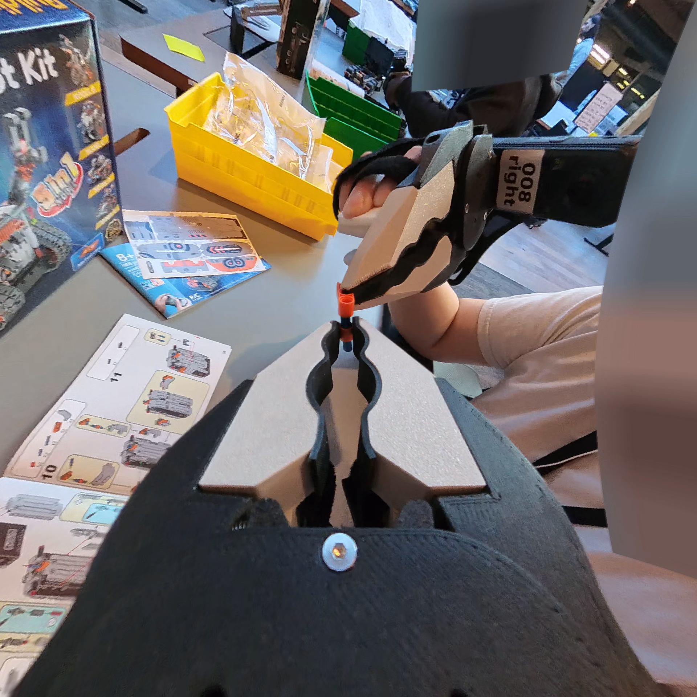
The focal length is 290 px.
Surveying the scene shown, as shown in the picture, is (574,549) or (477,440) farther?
(477,440)

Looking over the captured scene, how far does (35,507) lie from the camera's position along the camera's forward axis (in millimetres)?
231

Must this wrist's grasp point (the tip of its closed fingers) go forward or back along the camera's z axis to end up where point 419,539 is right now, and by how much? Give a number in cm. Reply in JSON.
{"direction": "back", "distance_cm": 10.1}

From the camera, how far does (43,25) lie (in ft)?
0.677

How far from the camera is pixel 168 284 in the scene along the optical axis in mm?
389

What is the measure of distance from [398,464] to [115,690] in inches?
2.14

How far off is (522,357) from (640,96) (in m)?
7.035

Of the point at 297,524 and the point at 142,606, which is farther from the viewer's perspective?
the point at 297,524

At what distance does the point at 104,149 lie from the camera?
30.7 cm

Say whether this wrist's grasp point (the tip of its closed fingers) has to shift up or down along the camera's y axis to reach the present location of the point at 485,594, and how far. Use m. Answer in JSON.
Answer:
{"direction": "down", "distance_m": 0.052}

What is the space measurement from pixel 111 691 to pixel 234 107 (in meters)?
0.660

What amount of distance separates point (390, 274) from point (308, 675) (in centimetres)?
15.6

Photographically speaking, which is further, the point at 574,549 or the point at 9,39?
the point at 9,39

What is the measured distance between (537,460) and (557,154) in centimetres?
31.3

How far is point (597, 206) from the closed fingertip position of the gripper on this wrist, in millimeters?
163

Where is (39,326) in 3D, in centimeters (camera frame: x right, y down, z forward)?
(-32.3, -2.3, 30.6)

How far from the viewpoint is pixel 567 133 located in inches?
117.87

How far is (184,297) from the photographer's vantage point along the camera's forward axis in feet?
1.276

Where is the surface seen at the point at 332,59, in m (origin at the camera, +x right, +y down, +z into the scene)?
(-0.064, -1.173, 1.186)

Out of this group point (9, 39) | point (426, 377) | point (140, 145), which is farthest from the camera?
point (140, 145)

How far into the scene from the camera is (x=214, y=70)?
712 millimetres

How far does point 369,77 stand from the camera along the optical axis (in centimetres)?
110.2

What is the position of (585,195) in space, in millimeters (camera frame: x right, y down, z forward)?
(140, -91, 173)

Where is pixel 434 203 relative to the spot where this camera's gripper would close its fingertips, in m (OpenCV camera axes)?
(0.049, -0.067, 0.012)

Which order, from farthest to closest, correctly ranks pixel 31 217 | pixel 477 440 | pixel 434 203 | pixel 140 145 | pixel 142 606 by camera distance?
1. pixel 140 145
2. pixel 31 217
3. pixel 434 203
4. pixel 477 440
5. pixel 142 606

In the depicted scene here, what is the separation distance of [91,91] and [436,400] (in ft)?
1.305

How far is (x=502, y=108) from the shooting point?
2.913 ft
